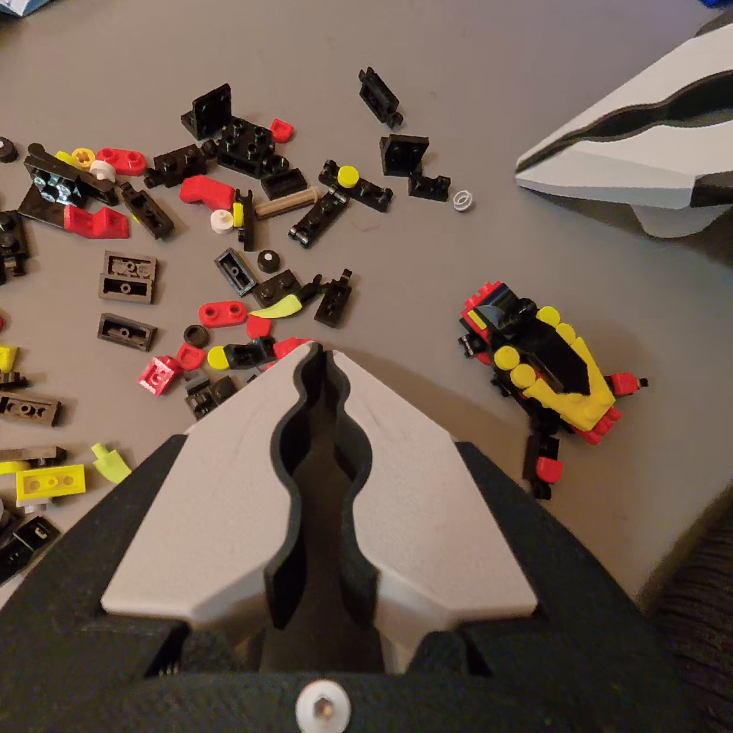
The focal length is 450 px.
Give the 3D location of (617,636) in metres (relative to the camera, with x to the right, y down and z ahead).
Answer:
(0.033, 0.037, 0.061)

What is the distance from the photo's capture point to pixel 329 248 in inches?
6.87

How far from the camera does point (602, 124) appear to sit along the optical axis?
0.187 m

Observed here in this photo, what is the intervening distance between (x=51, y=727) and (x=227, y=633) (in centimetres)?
2.2

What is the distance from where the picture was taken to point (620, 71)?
0.831ft

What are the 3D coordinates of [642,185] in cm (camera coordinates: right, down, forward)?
(9.6, -6.2, 17.6)

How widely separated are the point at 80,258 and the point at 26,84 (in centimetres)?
7.1

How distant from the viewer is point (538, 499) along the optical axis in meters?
0.158

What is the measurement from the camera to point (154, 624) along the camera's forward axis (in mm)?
58

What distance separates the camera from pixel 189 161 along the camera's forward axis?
16.1 centimetres

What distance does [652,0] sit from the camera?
28.0 centimetres

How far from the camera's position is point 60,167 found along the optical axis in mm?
143

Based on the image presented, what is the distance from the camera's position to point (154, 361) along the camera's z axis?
135mm

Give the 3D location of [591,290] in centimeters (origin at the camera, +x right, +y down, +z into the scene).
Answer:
(9.2, -3.0, 20.3)
